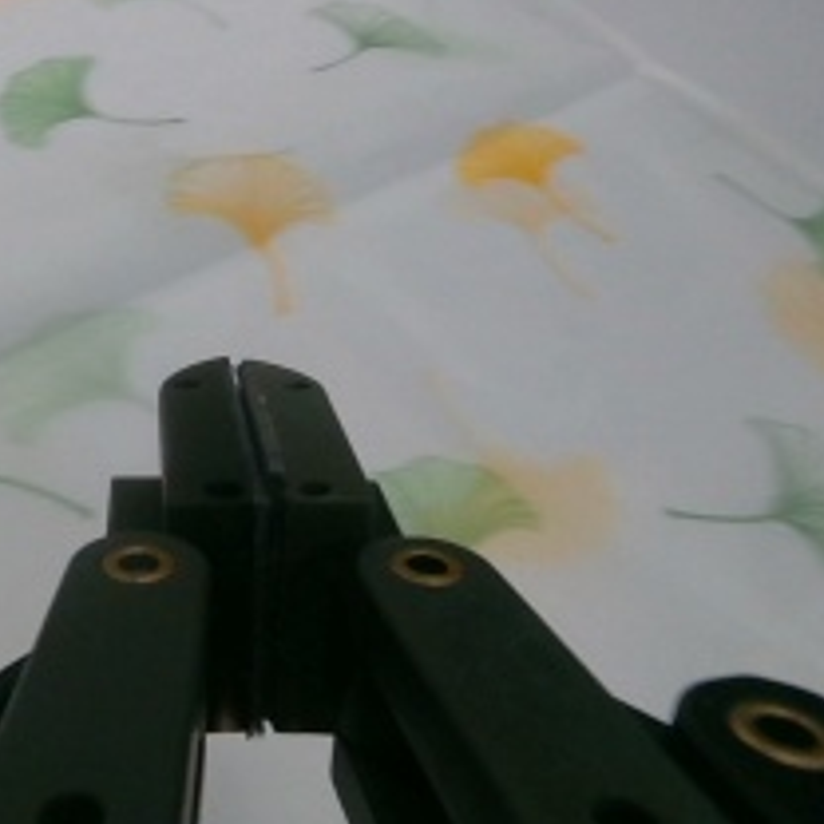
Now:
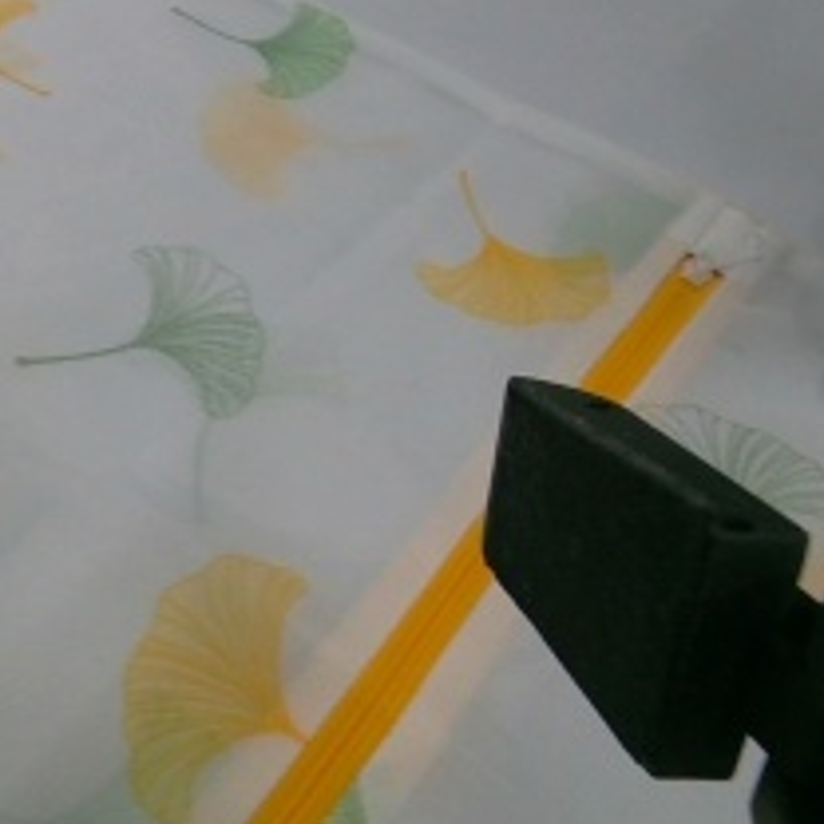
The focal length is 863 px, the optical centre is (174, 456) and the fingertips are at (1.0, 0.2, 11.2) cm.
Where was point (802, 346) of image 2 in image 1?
out of view
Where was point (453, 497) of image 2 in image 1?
out of view
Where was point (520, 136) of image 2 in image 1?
out of view
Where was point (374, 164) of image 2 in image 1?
out of view
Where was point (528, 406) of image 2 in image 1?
out of view
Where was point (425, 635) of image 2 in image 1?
out of view
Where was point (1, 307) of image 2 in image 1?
[636, 453]
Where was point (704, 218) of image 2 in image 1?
out of view
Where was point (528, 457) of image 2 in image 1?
out of view
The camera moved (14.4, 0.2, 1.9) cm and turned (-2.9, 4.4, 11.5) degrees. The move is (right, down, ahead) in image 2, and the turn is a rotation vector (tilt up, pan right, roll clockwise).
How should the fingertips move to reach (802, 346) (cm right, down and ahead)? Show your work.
In image 1: out of view, so can't triangulate
Estimated depth ≈ 23.1 cm
Right of the camera ≈ 17.0 cm
Down from the camera ≈ -3.0 cm
From the fingertips = (right, down, depth) − fingertips = (17.0, -3.0, 23.1) − (1.0, 0.2, 11.2) = (16.0, -3.2, 11.9) cm
If I closed now, would that point be between the fingertips? no
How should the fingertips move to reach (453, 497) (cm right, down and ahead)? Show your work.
In image 1: out of view, so can't triangulate
Estimated depth ≈ 19.4 cm
Right of the camera = (x − centre x) × depth / focal length = (453 − 174) × 19.4 / 863 = 6.3 cm
Down from the camera = (y − centre y) × depth / focal length = (497 − 456) × 19.4 / 863 = 0.9 cm
From the fingertips = (right, down, depth) − fingertips = (6.3, 0.9, 19.4) − (1.0, 0.2, 11.2) = (5.3, 0.7, 8.2) cm
If I closed now, would that point be between the fingertips? no
